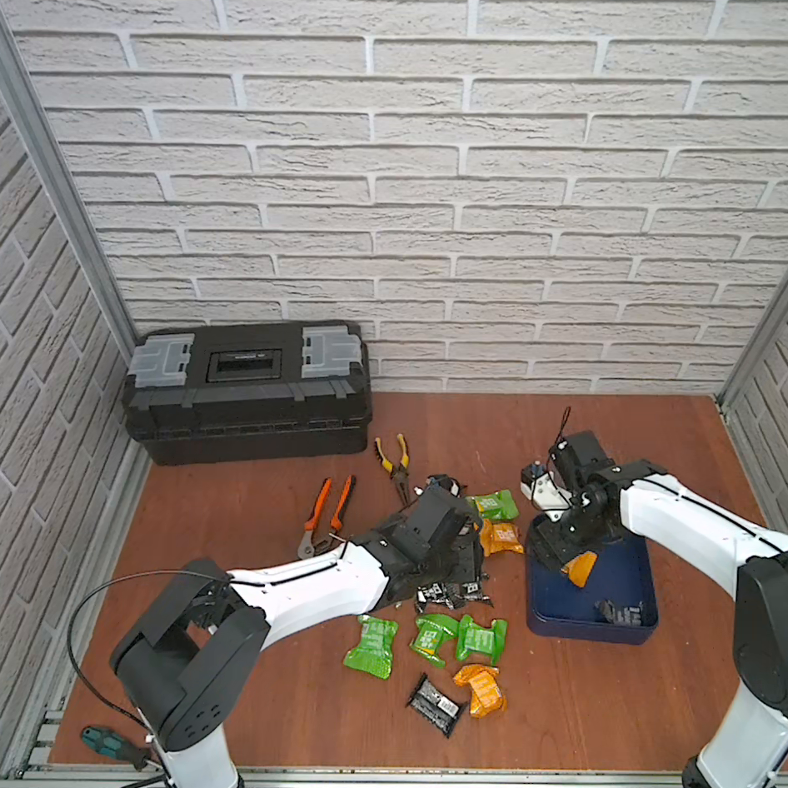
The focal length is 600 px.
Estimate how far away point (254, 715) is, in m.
0.840
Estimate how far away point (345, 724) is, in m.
0.834
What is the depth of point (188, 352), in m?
1.042
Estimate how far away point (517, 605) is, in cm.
95.2
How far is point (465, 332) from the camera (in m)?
1.158
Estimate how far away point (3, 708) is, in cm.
82.8
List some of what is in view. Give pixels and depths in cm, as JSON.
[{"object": "orange cookie packet", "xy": [486, 695], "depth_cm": 84.3}, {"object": "black flat snack packet", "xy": [433, 705], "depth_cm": 83.3}, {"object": "black plastic toolbox", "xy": [231, 391], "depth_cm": 99.4}, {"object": "green handled screwdriver", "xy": [91, 736], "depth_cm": 79.3}, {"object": "yellow handled pliers", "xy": [406, 456], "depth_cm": 111.6}, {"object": "black checkered packet in box", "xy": [630, 615], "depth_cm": 91.1}]
